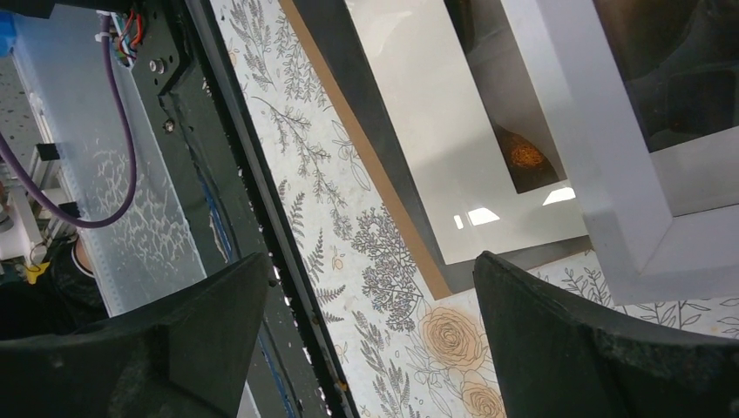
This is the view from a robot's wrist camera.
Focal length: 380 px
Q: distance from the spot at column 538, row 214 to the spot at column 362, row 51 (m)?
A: They're about 0.128 m apart.
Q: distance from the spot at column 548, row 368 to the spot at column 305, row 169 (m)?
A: They're about 0.209 m apart.
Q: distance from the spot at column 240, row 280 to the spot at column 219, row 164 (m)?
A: They're about 0.242 m apart.
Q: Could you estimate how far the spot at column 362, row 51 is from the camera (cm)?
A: I'd estimate 20.9 cm.
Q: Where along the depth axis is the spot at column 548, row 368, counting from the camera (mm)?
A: The spot at column 548, row 368 sits about 86 mm away.
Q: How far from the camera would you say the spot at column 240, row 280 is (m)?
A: Roughly 0.117 m from the viewpoint.
